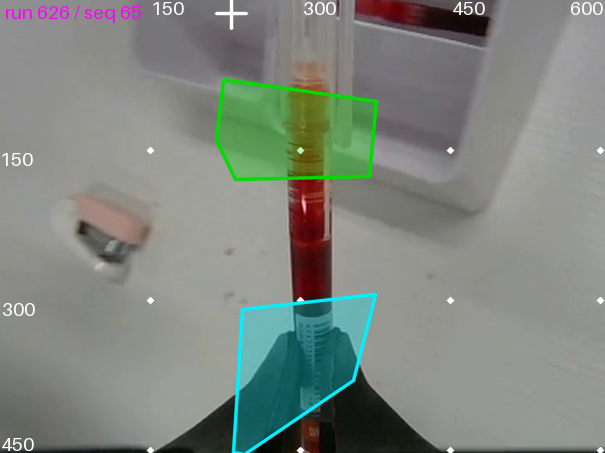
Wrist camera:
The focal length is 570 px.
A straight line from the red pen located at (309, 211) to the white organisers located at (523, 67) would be 16.2 cm long.
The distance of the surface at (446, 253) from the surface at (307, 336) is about 17.0 cm.
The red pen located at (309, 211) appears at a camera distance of 12.6 cm.
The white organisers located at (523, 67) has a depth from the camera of 24.2 cm.
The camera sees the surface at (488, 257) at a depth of 27.8 cm.
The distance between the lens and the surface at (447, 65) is 23.2 cm.
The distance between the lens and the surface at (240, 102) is 29.4 cm.
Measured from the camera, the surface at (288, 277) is 33.2 cm away.
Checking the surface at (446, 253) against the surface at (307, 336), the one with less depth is the surface at (307, 336).
